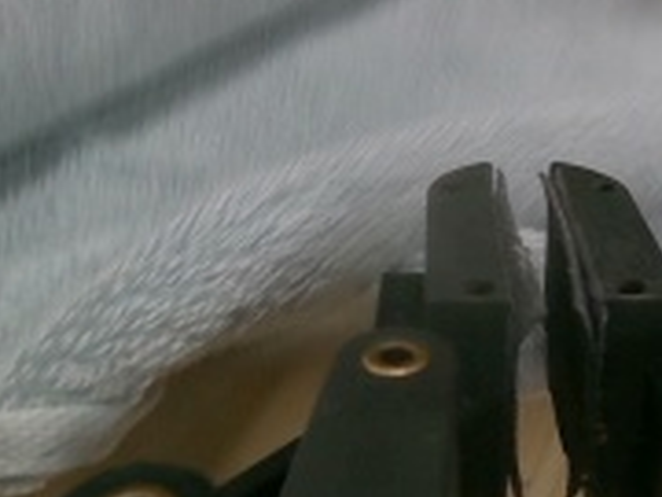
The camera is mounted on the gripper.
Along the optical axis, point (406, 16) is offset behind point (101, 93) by seven centimetres.
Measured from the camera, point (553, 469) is eighteen centimetres away.
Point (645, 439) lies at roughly eight centimetres from the camera.
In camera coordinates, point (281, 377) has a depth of eighteen centimetres.
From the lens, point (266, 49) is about twenty-three centimetres away.
